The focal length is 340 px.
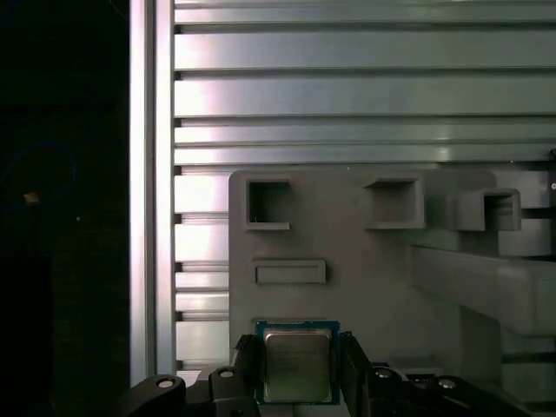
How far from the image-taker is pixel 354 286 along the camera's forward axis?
27.3 cm

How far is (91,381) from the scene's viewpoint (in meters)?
1.09

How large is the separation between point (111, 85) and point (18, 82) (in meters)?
0.31

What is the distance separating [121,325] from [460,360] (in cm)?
108.6

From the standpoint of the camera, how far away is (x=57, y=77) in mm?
1127

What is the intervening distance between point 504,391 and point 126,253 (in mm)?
1065

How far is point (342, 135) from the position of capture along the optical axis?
28.5cm

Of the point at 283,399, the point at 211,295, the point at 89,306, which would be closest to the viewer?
the point at 283,399

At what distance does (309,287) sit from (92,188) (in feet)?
3.52

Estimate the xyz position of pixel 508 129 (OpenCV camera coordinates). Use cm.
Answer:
(19.3, -6.9, 28.5)

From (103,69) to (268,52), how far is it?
1.07m

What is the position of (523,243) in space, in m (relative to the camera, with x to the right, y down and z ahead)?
(0.204, 0.026, 0.282)

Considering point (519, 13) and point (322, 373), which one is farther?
point (519, 13)

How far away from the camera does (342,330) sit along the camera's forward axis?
271mm

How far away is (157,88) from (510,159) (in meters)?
0.30

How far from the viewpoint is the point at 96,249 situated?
1.12 meters

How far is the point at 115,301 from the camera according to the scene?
1.11 metres

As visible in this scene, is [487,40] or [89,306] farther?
[89,306]

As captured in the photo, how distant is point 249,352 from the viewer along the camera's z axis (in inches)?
5.20

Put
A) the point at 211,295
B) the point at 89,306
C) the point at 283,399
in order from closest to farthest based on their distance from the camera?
the point at 283,399 → the point at 211,295 → the point at 89,306

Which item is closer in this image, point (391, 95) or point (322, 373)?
point (322, 373)

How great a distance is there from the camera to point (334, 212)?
27.5 cm

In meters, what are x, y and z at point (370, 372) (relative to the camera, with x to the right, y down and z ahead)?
(0.030, 0.052, 0.111)
